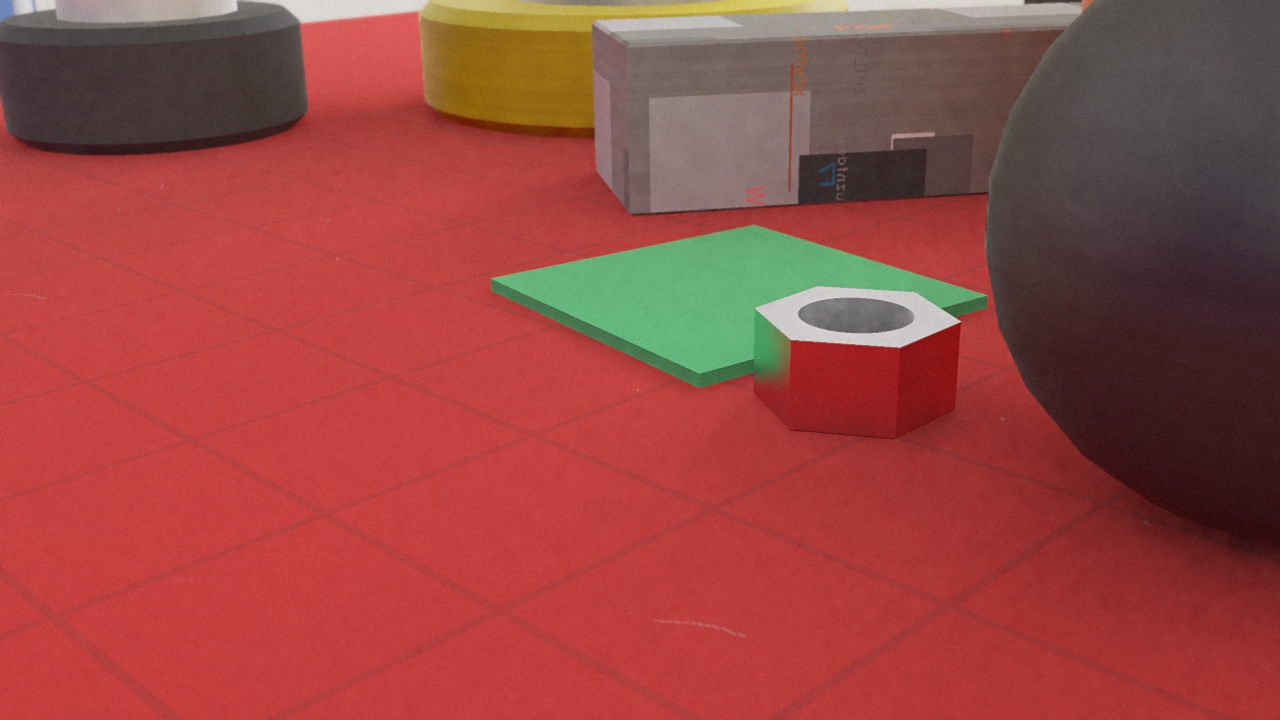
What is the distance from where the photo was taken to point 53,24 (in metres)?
0.39

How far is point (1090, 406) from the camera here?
0.15m

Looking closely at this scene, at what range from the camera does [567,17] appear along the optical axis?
0.39 metres

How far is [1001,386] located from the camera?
20.9 centimetres

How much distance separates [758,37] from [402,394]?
13.7cm

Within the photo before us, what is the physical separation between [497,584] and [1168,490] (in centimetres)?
7.4

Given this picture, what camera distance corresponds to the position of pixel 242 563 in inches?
6.28

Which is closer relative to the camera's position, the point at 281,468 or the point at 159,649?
the point at 159,649

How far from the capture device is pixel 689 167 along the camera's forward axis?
310 mm

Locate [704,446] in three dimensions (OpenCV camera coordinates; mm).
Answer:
(9, 12, 189)

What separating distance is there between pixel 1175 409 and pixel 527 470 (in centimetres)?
8.3

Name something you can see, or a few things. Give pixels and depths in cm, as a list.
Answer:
- nut (855, 366): 18.8 cm

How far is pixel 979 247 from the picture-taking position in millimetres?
282

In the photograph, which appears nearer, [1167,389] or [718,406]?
[1167,389]

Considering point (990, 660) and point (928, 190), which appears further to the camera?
point (928, 190)

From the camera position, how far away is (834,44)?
0.31 metres

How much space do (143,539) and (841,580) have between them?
0.08m

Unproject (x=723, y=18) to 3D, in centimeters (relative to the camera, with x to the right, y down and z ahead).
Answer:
(2.1, -8.5, 34.1)
